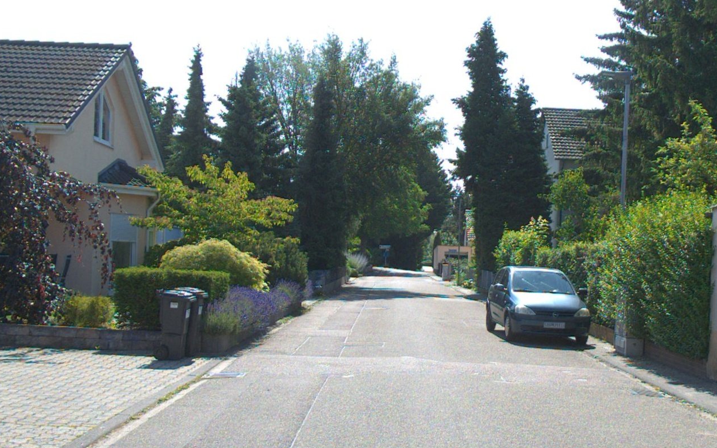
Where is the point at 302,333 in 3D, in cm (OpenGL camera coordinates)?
(-108, -203, -1779)

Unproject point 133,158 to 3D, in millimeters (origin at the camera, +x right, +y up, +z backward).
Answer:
(-6712, 1855, -27807)

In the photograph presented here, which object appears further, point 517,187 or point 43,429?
point 517,187

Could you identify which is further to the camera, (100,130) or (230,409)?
(100,130)

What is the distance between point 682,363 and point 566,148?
3542cm

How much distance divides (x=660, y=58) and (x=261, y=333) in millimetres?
18263

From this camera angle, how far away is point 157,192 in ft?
84.7

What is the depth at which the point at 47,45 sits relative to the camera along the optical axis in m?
25.1

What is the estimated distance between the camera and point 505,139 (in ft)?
140

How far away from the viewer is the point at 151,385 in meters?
10.9

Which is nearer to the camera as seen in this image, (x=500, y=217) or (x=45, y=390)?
(x=45, y=390)

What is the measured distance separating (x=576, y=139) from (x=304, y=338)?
31094 mm

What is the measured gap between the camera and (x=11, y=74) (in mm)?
23245

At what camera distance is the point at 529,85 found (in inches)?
1778

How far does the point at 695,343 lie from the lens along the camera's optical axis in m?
12.7

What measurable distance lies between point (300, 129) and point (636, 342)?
29813 millimetres

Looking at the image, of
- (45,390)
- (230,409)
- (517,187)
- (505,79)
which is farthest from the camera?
(505,79)

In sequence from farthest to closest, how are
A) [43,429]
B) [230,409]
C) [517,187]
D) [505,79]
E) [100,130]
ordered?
[505,79]
[517,187]
[100,130]
[230,409]
[43,429]

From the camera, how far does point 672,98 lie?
30.1 m

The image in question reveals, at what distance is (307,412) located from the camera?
8.94 meters

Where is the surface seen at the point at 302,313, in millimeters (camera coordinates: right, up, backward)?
(-1467, -2235, -24070)

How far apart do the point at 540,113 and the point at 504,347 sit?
125 ft

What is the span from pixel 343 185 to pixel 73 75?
18.4m
